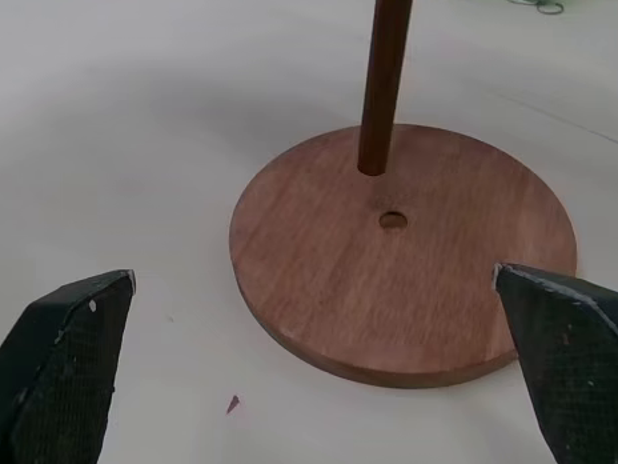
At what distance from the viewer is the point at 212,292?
0.723 ft

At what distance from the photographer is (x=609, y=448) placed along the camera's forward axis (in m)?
0.072

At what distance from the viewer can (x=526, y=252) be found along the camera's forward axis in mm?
214

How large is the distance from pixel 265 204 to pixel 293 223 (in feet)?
0.059

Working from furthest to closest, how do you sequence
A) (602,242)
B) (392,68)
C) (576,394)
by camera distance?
(602,242), (392,68), (576,394)

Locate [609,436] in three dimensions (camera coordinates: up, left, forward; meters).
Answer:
(-0.027, -0.039, 0.072)

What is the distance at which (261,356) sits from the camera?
19.9 centimetres

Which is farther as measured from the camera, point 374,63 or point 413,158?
point 413,158

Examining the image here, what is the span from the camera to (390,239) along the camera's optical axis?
0.221 metres

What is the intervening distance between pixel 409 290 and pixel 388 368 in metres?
0.035

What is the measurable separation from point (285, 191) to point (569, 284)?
0.550ft

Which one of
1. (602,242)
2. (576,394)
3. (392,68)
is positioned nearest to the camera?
(576,394)

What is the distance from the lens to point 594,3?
0.377 metres

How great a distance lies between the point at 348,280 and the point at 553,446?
0.127 m

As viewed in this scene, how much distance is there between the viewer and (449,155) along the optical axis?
256mm

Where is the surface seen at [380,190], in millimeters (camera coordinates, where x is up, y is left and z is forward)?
(19, -32, 241)

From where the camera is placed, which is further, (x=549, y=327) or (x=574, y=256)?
(x=574, y=256)

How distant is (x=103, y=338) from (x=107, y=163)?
223 millimetres

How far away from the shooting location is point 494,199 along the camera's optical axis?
0.234 metres

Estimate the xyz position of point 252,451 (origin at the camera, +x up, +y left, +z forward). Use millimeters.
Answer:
(-73, 19, 172)

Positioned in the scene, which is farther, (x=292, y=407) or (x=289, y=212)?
(x=289, y=212)

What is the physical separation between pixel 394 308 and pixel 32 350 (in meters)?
0.152

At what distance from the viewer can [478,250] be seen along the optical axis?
0.708ft
